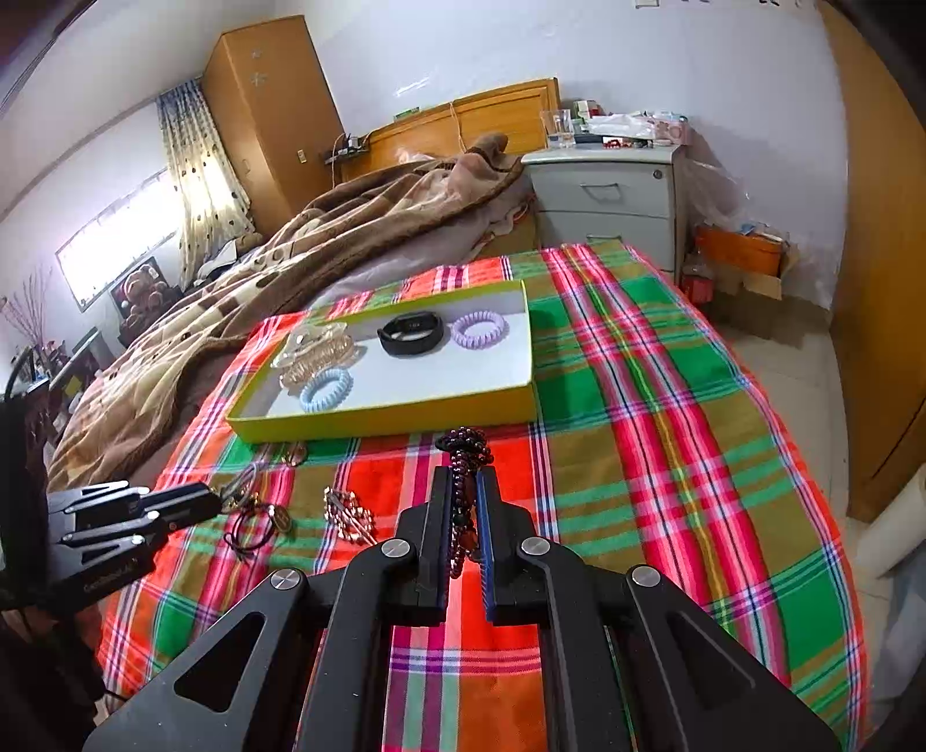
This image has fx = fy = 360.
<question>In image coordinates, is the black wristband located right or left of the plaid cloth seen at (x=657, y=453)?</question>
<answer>left</answer>
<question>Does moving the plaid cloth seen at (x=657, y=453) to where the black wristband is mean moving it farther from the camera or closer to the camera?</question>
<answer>farther</answer>
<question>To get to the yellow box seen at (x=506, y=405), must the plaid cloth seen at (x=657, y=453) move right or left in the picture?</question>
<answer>left</answer>
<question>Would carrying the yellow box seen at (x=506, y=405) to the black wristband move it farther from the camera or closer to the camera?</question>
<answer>farther</answer>
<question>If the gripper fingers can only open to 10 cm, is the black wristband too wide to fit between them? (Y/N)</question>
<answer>N</answer>
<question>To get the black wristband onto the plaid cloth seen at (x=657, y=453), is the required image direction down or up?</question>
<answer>down</answer>
